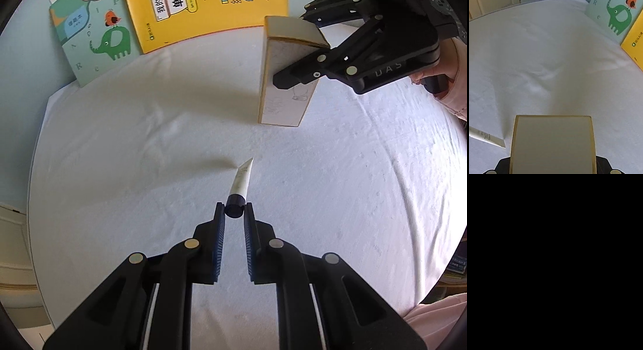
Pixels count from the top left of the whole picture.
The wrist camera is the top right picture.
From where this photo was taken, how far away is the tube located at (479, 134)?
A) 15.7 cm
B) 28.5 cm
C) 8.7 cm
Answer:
A
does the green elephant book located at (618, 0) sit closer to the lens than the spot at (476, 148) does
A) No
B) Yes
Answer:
A
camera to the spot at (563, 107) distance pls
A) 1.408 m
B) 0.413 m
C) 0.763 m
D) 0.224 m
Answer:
D
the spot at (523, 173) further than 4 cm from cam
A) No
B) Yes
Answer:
B
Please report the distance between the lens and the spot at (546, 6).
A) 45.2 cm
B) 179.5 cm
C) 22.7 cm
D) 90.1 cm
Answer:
A
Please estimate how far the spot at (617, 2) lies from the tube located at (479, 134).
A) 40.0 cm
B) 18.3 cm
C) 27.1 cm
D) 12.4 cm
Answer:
A
